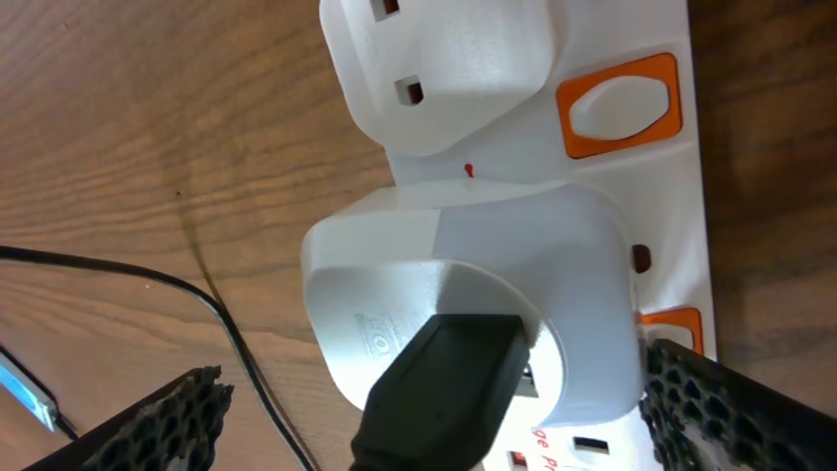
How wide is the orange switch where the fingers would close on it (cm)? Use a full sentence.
The span of the orange switch from edge to edge is 1.5 cm.
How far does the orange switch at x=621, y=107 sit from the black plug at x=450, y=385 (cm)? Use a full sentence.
The orange switch lies at a distance from the black plug of about 6.1 cm.
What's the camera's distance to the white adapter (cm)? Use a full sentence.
The camera depth at the white adapter is 6.9 cm.
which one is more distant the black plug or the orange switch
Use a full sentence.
In terms of distance to the camera, between the black plug and the orange switch the larger belongs to the orange switch.
